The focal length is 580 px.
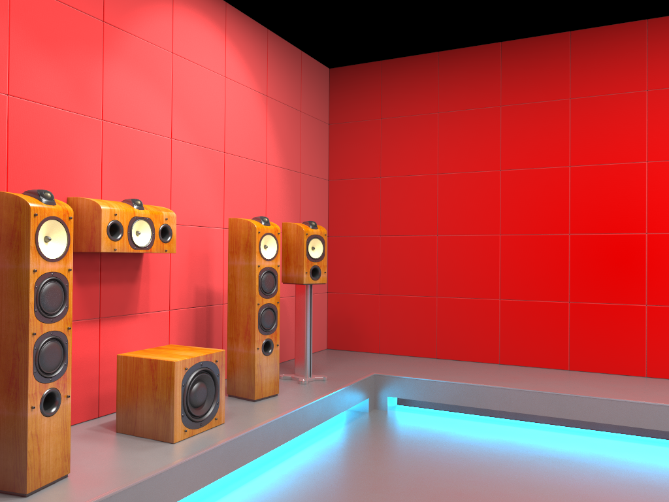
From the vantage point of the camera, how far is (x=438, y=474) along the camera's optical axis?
2856 mm

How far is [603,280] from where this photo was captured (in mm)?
4155

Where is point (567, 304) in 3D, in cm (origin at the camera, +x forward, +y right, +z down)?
(426, 171, 40)

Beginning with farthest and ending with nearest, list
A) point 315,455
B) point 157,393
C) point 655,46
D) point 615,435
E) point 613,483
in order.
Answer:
1. point 655,46
2. point 615,435
3. point 315,455
4. point 613,483
5. point 157,393

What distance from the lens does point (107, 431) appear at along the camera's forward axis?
2698 mm

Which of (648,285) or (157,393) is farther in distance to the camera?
(648,285)

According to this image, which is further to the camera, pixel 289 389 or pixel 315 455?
pixel 289 389

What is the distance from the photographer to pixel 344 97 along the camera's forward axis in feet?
16.7

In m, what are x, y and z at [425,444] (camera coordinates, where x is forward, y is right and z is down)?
(3.31, 0.52, 1.11)

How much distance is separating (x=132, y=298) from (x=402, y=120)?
2757 mm

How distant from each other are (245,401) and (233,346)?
32 centimetres

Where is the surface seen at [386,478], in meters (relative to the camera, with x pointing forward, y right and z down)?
(2.80, 0.25, 1.10)

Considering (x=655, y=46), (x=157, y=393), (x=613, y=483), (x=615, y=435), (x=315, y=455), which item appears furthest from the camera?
(x=655, y=46)

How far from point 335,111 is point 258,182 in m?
1.34

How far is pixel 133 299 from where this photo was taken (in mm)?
3119

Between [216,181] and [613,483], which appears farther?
[216,181]

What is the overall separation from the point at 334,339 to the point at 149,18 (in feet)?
9.81

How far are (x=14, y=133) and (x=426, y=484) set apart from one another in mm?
2439

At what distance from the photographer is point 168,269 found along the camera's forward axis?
3358mm

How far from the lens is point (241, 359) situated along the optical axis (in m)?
3.32

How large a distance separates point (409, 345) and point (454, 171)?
4.81 ft

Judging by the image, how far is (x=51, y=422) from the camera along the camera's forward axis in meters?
2.05

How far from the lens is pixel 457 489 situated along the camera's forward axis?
2.67 meters
